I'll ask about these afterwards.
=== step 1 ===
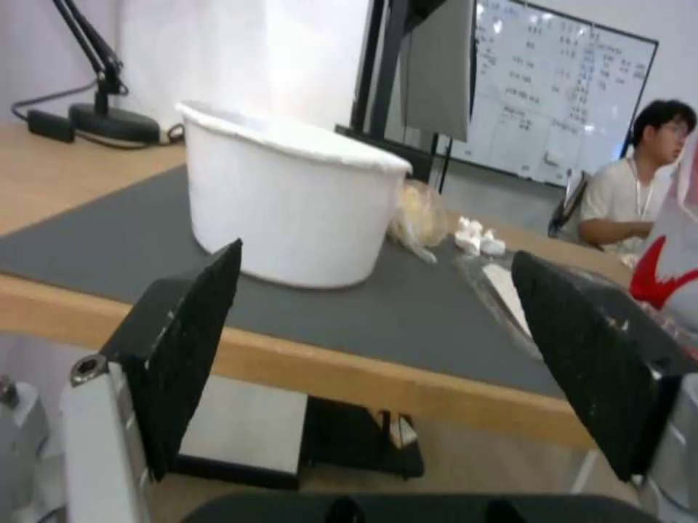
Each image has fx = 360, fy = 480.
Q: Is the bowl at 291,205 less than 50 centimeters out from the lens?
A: yes
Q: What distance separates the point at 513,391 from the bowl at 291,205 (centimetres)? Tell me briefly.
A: Estimated: 19.4 centimeters.
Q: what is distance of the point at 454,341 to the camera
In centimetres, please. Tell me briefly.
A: The camera is 29.8 centimeters from the point at 454,341.
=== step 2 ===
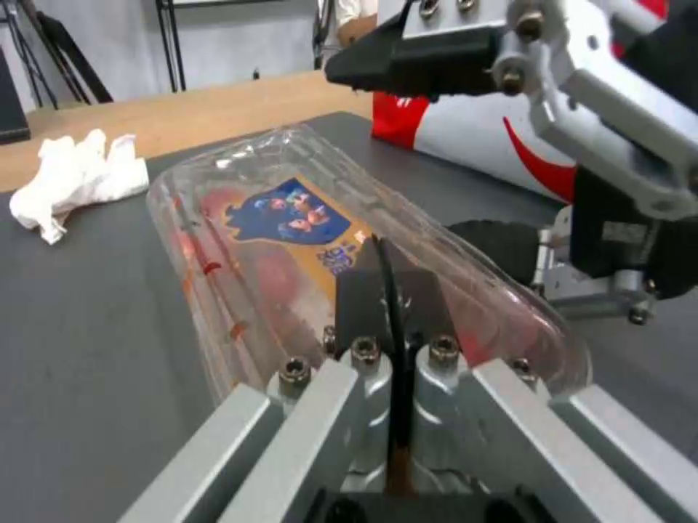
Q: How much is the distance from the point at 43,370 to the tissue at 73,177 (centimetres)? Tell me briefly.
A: Best guess: 13.7 centimeters.
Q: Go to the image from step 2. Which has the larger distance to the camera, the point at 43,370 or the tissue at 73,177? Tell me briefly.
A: The farther one is the tissue at 73,177.
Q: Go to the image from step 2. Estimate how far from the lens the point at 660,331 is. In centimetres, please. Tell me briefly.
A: 16.8 centimeters, roughly.
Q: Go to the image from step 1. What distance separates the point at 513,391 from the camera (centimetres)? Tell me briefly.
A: About 25.7 centimeters from the camera.
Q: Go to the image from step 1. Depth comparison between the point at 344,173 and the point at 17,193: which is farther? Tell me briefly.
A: I think the point at 17,193.
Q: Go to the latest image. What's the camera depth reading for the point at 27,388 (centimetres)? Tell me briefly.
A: 14.1 centimeters or so.
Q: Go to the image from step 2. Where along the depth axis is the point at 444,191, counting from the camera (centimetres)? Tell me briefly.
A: The point at 444,191 sits about 28.0 centimeters away.
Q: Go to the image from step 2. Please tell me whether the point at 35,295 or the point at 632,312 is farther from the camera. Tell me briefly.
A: The point at 35,295, it's more distant.
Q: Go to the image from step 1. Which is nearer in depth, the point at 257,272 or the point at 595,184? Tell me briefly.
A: The point at 257,272 is the nearer one.
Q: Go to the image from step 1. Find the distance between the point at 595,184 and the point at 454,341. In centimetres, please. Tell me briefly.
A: Just about 225.9 centimeters.
